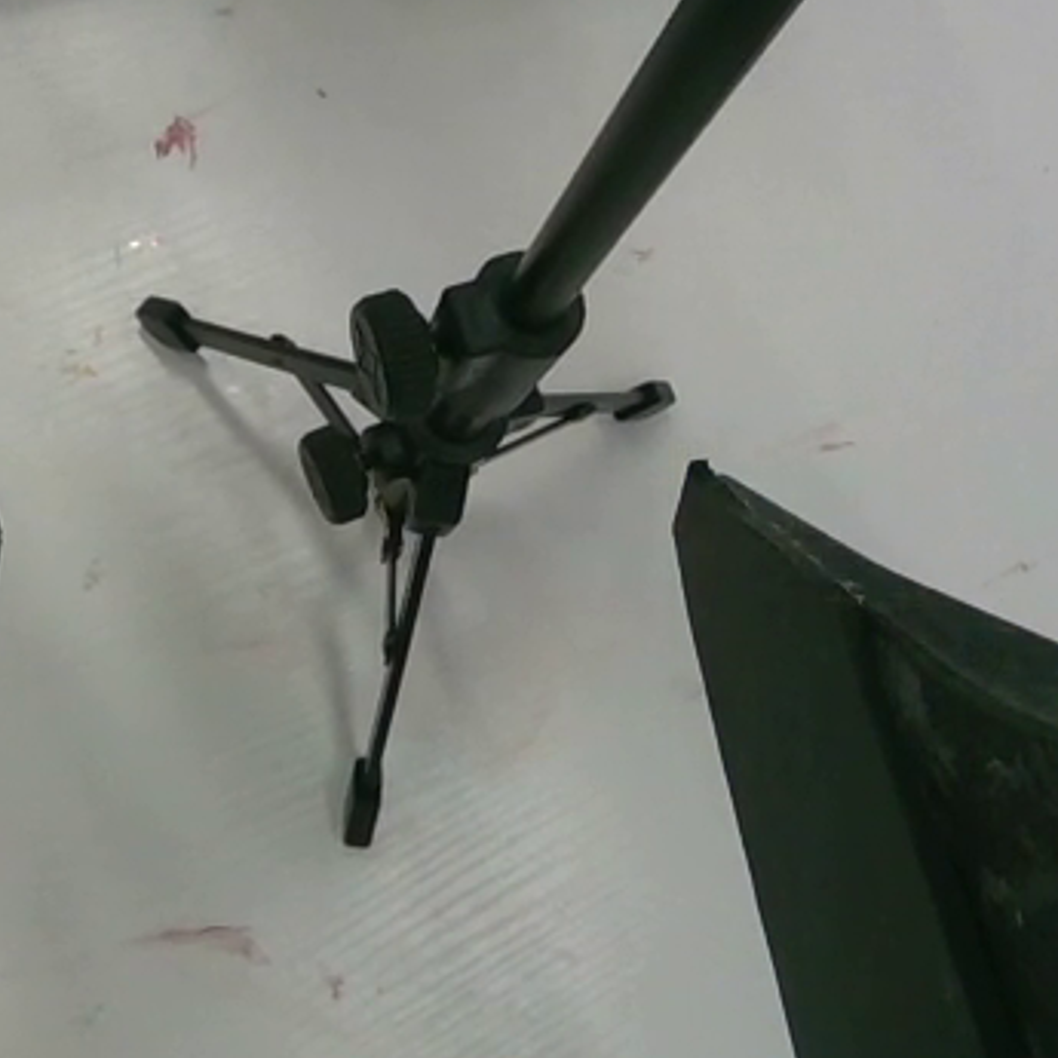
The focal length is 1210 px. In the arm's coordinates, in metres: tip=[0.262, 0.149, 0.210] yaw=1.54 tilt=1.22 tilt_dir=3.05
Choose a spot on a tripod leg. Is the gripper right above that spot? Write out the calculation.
Tripod leg: at (363, 789)
Where the gripper would land: (253, 665)
Offset right in the image ≈ 0.029 m
Offset up in the image ≈ -0.033 m
Image right, in the arm's axes = (cos(yaw), sin(yaw)) = (cos(1.54), sin(1.54)) = (0.031, 1.000)
Image up, in the arm's axes = (-sin(yaw), cos(yaw)) = (-1.000, 0.031)
Move = offset right × image right + offset up × image up = 0.029 × (0.031, 1.000) + (-0.033) × (-1.000, 0.031) = (0.034, 0.028) m
Target = tip + move = (0.262, 0.149) + (0.034, 0.028) = (0.296, 0.177) m
Length of the move = √(0.034² + 0.028²) = 0.044 m
Lined up (within 0.02 m)? 0.044 ≥ 0.02, so no
